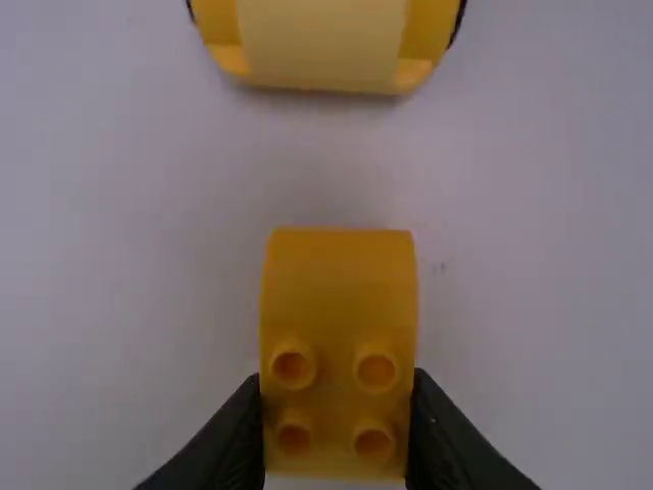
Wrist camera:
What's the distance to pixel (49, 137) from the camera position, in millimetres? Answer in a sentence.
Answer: Pixel (49, 137) appears at a camera distance of 109 millimetres.
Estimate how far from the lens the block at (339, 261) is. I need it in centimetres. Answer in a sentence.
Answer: The depth of the block at (339, 261) is 8.2 centimetres.
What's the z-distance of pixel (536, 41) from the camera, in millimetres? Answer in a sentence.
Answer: From the lens, pixel (536, 41) is about 109 millimetres away.
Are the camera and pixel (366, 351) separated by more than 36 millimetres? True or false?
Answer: True
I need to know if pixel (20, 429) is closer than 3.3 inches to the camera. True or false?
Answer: False
